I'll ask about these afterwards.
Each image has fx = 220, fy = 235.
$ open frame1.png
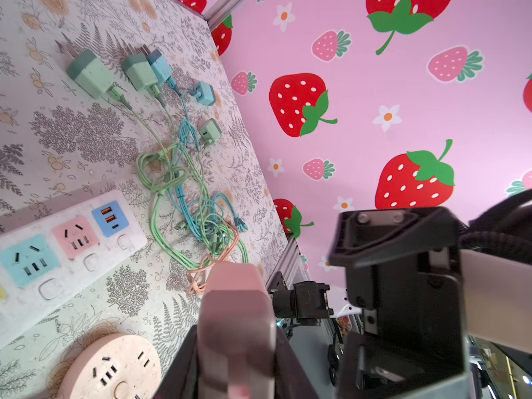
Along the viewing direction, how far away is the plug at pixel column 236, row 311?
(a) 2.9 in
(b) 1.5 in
a
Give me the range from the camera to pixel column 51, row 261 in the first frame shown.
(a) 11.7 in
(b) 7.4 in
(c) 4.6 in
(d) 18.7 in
b
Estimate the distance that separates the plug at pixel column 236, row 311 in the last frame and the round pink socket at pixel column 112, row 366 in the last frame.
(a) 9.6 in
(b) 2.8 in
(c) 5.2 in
a
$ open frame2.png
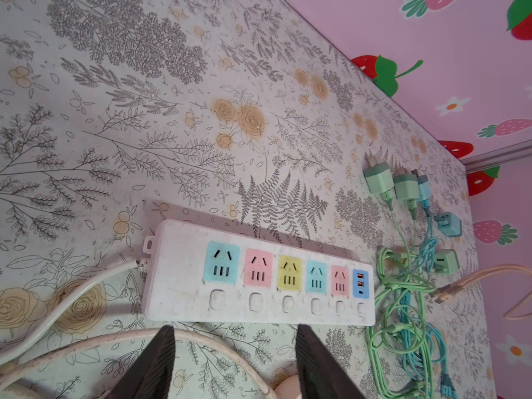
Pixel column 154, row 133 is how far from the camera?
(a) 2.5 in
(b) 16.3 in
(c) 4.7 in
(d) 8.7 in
d
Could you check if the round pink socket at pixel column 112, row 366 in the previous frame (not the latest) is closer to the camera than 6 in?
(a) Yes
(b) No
b
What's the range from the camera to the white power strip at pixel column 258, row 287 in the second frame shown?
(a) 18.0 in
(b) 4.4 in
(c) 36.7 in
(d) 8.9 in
d
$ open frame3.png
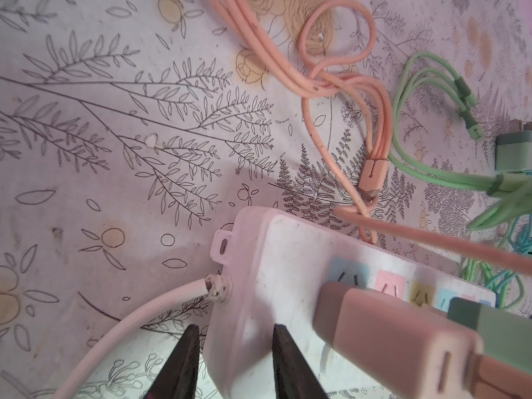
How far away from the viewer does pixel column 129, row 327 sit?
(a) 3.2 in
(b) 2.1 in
a
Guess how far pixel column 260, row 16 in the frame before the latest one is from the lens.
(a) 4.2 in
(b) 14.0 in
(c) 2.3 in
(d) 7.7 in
b
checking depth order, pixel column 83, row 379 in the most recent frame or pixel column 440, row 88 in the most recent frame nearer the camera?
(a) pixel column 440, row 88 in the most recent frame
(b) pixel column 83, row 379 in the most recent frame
b
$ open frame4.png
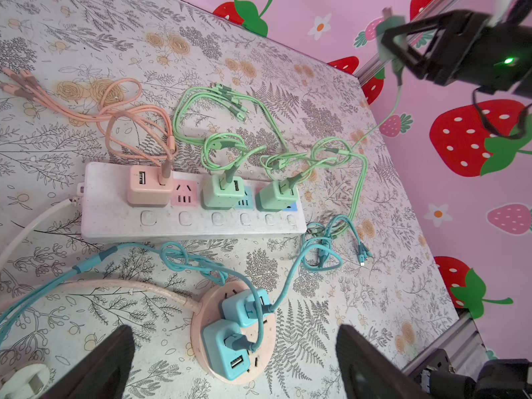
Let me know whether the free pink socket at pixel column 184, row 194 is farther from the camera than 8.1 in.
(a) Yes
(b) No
a
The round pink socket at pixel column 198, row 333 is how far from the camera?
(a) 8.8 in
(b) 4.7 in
a
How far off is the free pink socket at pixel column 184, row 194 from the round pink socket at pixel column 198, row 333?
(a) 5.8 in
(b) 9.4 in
a
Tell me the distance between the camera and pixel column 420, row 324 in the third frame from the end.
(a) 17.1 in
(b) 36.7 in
a
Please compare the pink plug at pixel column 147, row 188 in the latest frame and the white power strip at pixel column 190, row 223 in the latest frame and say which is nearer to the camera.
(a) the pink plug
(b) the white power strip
a
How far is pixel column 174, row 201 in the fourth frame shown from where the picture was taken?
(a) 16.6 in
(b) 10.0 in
b
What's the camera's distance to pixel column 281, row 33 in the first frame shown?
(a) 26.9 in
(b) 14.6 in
a
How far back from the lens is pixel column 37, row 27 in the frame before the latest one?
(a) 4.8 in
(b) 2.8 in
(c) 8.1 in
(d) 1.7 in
b
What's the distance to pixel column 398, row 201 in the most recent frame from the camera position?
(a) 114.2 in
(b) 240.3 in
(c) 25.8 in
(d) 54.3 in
c
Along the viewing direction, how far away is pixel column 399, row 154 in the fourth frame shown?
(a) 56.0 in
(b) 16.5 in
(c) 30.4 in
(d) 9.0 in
c
